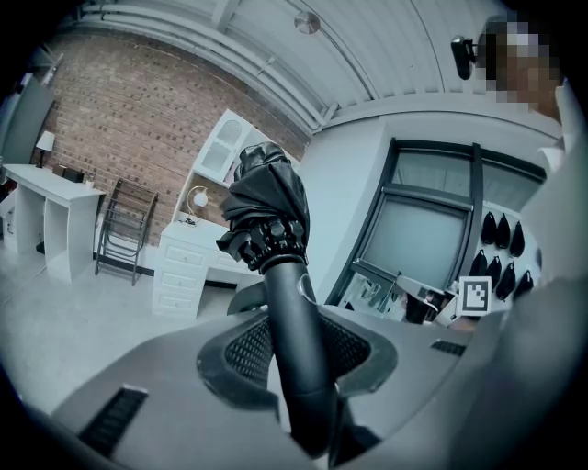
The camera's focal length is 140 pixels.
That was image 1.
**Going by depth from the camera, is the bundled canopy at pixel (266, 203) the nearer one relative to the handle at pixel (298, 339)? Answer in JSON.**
{"answer": false}

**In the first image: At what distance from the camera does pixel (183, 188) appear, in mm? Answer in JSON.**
{"answer_mm": 1003}

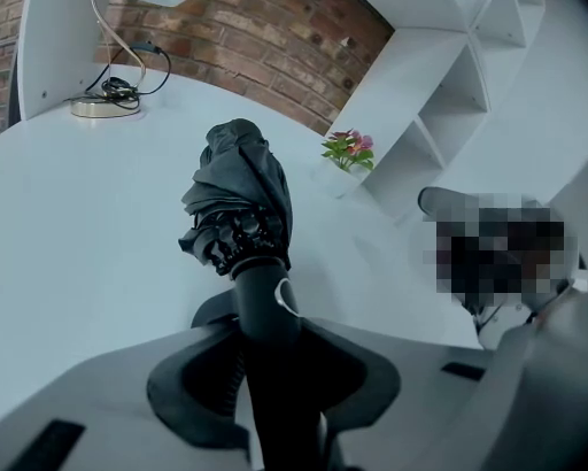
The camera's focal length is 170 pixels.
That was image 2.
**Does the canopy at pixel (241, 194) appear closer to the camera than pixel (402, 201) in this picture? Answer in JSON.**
{"answer": true}

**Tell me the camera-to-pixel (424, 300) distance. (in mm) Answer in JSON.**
{"answer_mm": 430}

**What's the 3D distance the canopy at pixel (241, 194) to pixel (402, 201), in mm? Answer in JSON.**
{"answer_mm": 628}

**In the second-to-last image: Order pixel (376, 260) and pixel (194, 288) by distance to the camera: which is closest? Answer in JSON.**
{"answer": "pixel (194, 288)"}

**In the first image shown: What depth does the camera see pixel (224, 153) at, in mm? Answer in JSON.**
{"answer_mm": 1100}

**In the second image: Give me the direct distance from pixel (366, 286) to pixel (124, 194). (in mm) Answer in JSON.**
{"answer_mm": 372}

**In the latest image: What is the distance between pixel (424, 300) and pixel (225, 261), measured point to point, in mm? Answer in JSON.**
{"answer_mm": 556}

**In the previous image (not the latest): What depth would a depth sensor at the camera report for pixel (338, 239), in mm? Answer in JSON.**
{"answer_mm": 1144}

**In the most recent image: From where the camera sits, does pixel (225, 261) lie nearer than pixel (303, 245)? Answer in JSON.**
{"answer": true}

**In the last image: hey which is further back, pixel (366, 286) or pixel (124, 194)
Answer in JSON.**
{"answer": "pixel (366, 286)"}

